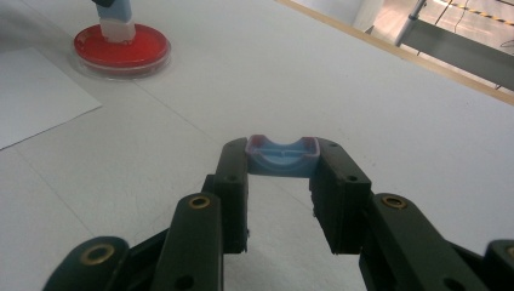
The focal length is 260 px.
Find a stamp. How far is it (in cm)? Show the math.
Location: (119, 20)
Opposite edges: (100, 24), (131, 18)
Size in the image = √((131 − 100)² + (24 − 18)²) = 32 px
Physical size ≈ 2.6 cm
Distance = focal length × physical size ÷ size in the image = 260 × 2.6 ÷ 32 = 21.1 cm
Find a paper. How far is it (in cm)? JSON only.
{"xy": [35, 97], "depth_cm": 18.6}
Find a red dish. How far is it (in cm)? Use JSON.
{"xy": [121, 45], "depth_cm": 23.0}
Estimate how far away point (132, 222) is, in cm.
13.8
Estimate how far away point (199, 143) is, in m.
0.185
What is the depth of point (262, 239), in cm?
14.5
